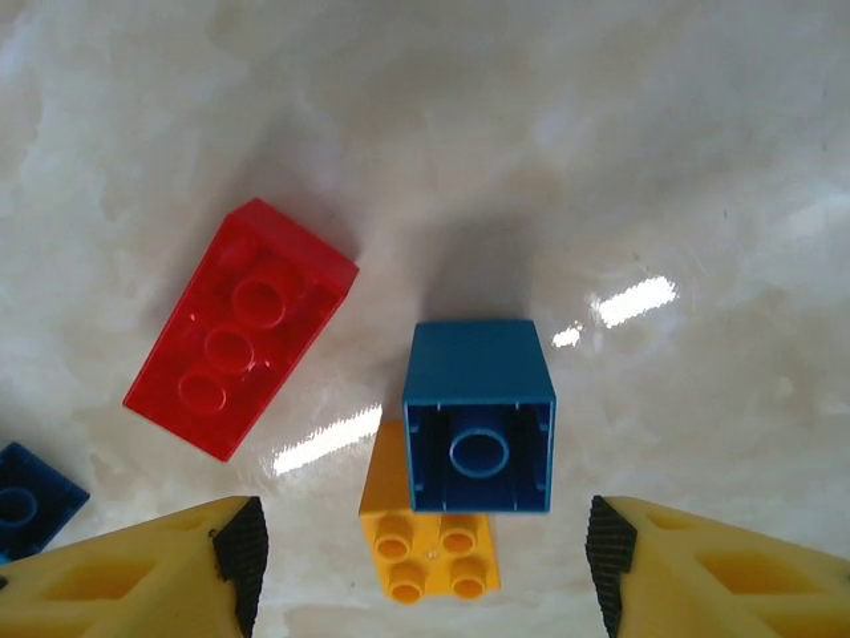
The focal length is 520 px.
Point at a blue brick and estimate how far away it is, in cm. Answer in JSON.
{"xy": [480, 392], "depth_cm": 10.8}
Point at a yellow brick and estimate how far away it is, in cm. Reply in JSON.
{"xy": [426, 554], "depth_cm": 13.2}
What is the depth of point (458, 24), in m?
0.12
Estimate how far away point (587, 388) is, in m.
0.15
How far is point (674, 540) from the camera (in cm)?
7.2
